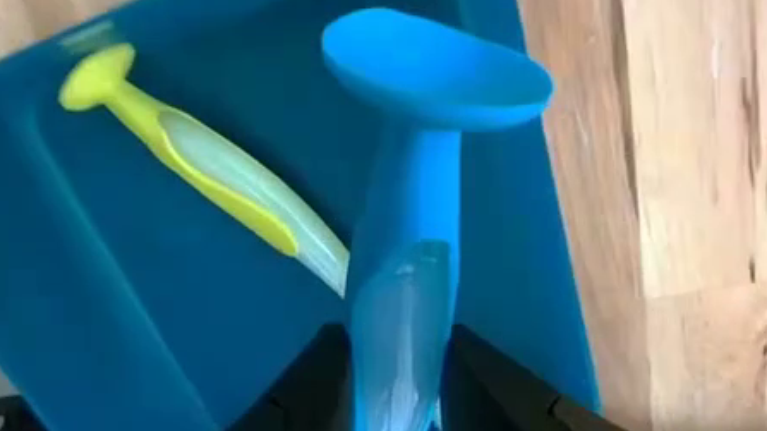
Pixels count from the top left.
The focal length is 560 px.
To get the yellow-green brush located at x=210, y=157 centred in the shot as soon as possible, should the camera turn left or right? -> left
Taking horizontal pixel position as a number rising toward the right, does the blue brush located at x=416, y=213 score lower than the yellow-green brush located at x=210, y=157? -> no
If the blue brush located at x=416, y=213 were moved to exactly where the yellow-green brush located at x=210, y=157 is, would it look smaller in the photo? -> yes
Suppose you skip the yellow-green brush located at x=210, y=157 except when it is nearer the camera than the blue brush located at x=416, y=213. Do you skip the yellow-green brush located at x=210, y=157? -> yes
